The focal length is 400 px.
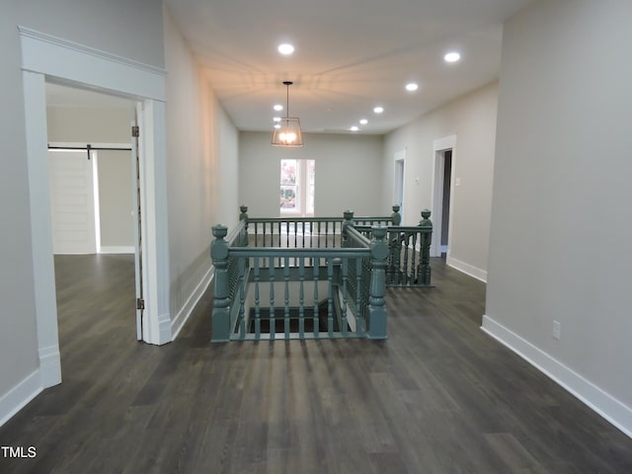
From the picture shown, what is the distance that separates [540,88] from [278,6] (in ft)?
7.06

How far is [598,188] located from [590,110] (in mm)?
507

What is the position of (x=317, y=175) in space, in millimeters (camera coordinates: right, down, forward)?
(42, -1748, 11406)

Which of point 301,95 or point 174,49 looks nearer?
point 174,49

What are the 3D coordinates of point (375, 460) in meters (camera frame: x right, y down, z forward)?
(0.29, 1.09, 1.97)

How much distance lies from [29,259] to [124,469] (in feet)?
4.48

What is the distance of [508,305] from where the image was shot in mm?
3451

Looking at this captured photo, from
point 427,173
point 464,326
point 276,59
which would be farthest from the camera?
point 427,173

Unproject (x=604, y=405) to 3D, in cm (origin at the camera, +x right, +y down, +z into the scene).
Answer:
(171, 100, 238)

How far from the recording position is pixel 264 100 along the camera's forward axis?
276 inches

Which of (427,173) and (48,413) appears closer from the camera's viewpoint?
(48,413)

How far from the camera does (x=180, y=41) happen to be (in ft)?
12.6

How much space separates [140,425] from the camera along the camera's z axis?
224 cm

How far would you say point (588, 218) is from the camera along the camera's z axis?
2537 millimetres

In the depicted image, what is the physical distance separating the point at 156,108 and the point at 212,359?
2043 millimetres

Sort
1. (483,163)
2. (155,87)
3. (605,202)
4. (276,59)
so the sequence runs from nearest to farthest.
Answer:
(605,202) → (155,87) → (276,59) → (483,163)

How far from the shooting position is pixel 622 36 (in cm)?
229

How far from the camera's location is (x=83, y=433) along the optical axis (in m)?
2.16

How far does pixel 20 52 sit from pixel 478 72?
15.9 feet

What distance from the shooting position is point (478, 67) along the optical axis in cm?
493

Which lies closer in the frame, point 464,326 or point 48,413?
point 48,413

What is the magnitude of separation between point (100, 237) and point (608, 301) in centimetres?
799

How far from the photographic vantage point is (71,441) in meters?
2.08
